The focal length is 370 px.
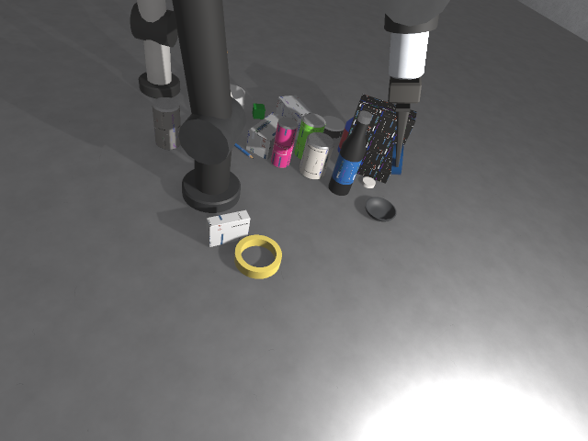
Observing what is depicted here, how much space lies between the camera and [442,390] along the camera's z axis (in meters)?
0.682

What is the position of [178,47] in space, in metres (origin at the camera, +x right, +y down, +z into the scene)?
(-0.439, -0.660, 1.419)

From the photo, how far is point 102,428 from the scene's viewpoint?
545 millimetres

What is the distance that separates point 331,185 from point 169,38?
614 millimetres

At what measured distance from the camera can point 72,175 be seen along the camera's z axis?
87.2 cm

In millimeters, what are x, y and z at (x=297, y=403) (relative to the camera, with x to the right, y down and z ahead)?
(5, 305, 619)

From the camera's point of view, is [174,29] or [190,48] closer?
[190,48]

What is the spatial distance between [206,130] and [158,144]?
0.329 m

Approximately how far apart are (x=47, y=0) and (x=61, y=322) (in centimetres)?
146.6

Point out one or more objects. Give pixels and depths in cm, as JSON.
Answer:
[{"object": "bowl", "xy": [380, 209], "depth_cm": 99.1}, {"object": "box", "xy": [263, 136], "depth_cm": 100.9}, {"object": "can", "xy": [166, 122], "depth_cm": 93.4}]

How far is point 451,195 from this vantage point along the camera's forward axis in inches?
43.33

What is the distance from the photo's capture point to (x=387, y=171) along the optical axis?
1.049 metres

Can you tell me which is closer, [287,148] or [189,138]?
[189,138]

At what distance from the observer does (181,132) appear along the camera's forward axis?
73.6 centimetres

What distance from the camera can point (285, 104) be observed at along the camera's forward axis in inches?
44.55

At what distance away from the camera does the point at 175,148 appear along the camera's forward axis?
1002 millimetres

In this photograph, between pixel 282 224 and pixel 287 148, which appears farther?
pixel 287 148

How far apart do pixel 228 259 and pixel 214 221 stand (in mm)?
87
